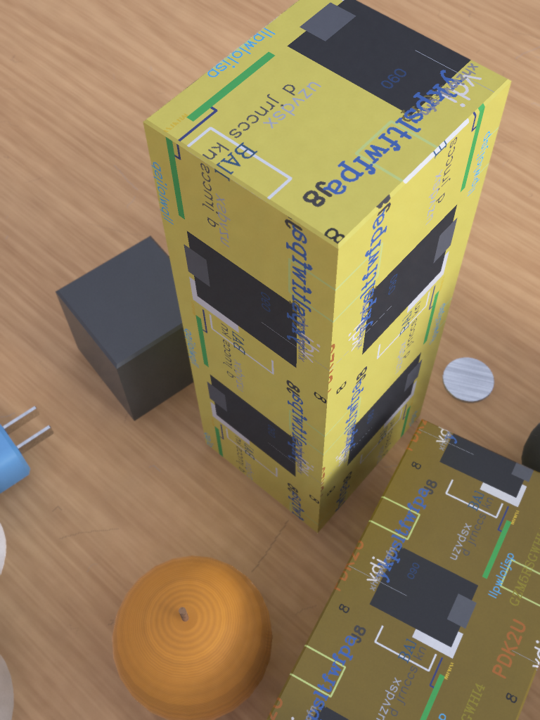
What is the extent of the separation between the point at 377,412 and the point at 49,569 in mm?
160

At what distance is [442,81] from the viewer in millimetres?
241

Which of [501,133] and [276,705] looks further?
[501,133]

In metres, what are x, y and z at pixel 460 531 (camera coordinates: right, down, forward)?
(0.070, 0.063, 0.320)

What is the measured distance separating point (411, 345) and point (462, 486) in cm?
5.7

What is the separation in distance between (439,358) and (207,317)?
0.168m

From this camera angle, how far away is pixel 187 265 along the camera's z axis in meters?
0.282

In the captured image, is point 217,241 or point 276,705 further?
point 276,705

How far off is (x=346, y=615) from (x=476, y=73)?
18.2cm

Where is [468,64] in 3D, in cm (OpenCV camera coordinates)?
(5.5, -8.3, 24.4)

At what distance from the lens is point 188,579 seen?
323 millimetres

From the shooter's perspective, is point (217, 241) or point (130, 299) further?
point (130, 299)

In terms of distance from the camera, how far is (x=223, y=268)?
0.265 m

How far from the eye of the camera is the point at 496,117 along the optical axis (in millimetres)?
250

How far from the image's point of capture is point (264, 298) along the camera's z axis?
0.854 feet

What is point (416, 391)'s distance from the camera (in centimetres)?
37.9

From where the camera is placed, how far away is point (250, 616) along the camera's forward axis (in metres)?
0.322
